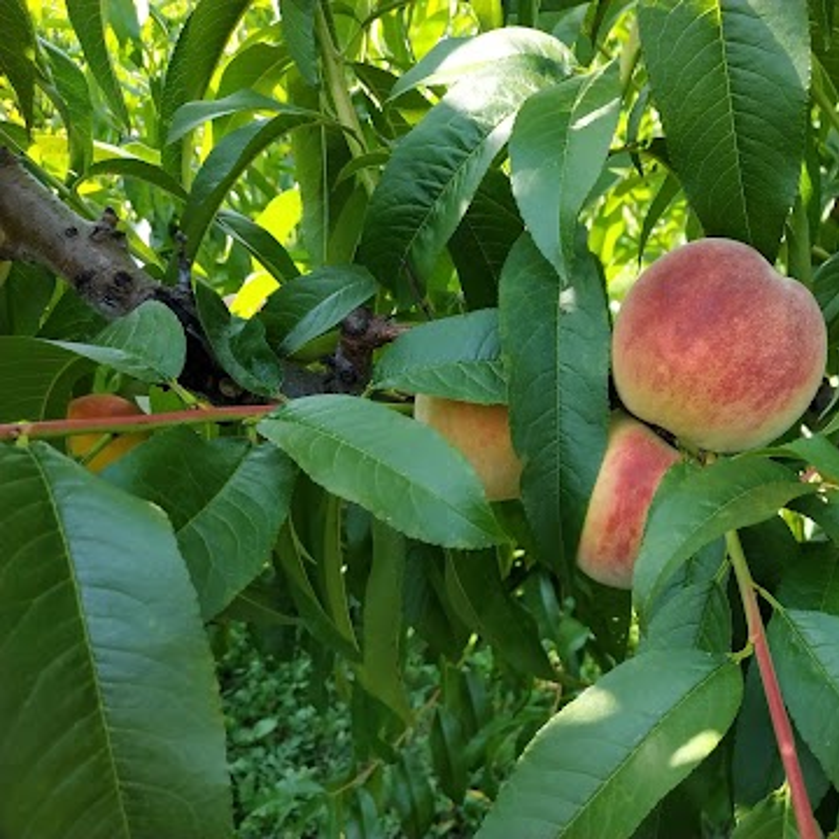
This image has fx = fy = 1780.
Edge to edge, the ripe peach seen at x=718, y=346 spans 2.7 inches.
